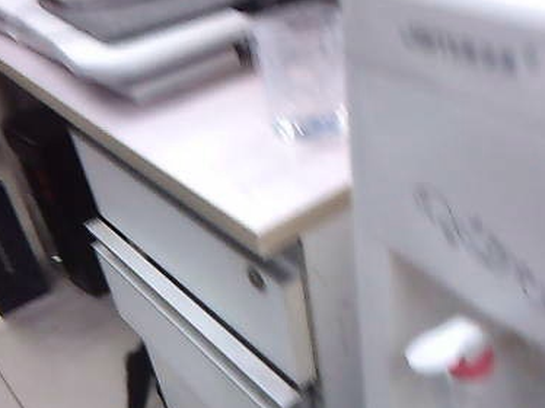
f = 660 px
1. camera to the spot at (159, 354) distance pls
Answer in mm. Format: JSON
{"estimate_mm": 921}
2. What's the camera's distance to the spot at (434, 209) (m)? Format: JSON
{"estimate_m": 0.312}
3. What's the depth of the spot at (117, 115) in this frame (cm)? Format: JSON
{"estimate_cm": 69.6}
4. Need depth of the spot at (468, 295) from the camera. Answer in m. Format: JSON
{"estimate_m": 0.315}
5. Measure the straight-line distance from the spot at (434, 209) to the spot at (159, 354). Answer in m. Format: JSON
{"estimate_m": 0.684}
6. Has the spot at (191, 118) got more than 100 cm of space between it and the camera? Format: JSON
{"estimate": false}
